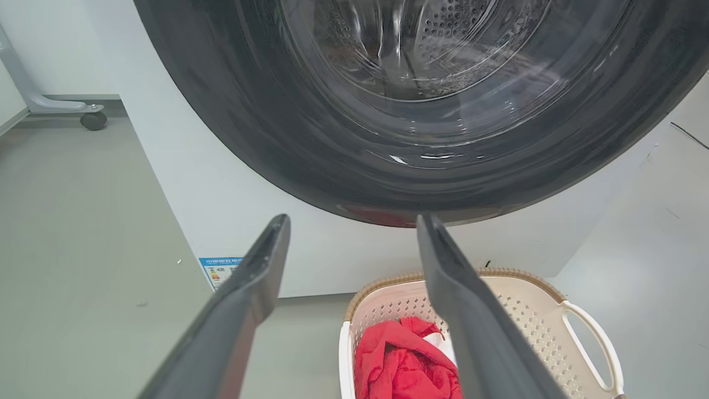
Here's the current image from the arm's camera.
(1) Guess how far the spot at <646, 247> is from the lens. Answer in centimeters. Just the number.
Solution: 68.2
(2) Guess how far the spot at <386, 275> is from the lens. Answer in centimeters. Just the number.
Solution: 50.7
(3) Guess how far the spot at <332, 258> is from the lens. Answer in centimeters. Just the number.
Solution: 46.9
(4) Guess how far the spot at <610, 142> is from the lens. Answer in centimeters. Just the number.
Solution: 32.9
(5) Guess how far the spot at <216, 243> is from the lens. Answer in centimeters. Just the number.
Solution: 43.2
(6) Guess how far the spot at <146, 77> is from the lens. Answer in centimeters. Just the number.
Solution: 27.9
